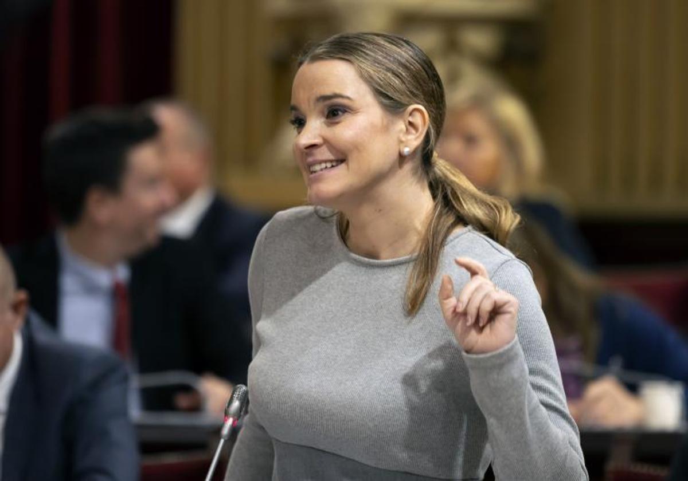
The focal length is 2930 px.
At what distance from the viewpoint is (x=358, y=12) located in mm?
11820

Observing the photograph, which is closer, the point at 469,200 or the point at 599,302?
the point at 469,200

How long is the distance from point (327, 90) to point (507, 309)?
1.58 ft

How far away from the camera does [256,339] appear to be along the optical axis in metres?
4.14

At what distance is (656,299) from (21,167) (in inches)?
133

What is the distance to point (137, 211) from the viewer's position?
873 centimetres

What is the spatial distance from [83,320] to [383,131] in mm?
4615

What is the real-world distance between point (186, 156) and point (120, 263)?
127 inches

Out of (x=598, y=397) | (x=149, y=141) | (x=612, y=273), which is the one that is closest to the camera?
(x=598, y=397)

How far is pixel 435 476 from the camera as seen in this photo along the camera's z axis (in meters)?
3.76

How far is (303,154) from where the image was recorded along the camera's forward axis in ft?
12.6

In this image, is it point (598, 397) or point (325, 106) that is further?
point (598, 397)

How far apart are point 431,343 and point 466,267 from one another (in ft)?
0.76

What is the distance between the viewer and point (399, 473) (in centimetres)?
378

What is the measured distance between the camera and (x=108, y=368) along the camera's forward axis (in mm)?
5465

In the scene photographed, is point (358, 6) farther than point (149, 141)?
Yes

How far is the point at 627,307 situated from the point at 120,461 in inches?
118

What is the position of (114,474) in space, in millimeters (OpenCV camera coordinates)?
(-402, 411, 5129)

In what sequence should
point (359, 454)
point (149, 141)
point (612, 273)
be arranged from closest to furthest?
point (359, 454)
point (149, 141)
point (612, 273)

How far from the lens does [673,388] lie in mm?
7016

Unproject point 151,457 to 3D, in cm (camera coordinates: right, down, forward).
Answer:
(-44, 49, 664)

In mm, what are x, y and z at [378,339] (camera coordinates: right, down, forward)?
(45, 129, 3826)

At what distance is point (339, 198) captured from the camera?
3.86m
